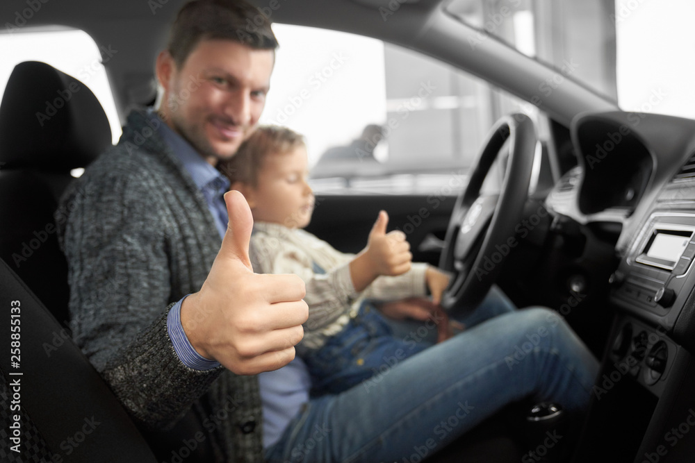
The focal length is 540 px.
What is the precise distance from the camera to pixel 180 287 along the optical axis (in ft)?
2.39

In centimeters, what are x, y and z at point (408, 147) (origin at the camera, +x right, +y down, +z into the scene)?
(68, -93, 596)

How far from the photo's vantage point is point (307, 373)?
95 centimetres

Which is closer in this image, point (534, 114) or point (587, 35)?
point (534, 114)

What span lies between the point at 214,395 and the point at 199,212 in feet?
0.87

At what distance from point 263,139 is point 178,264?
282 mm

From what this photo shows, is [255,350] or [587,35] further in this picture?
[587,35]

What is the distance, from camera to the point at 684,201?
0.81 meters

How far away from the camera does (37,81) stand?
0.82 metres

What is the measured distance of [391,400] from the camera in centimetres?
83

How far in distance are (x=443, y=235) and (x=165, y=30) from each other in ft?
3.42

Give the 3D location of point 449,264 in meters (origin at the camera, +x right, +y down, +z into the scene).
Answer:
(0.23, 0.08, 1.21)

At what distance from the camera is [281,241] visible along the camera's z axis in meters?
0.92

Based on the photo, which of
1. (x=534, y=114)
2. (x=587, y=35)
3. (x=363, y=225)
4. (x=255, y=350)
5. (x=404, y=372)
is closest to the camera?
(x=255, y=350)

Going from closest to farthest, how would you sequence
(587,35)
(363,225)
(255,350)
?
1. (255,350)
2. (363,225)
3. (587,35)

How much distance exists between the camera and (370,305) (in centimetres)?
117

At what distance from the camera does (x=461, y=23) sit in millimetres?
1160

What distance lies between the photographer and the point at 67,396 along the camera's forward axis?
22.9 inches

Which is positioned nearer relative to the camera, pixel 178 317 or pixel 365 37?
pixel 178 317

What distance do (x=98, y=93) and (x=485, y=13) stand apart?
354cm

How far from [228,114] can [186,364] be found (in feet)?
1.35

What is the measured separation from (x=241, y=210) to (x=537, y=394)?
0.67 m

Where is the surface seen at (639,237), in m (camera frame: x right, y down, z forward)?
(0.49, 0.01, 0.89)
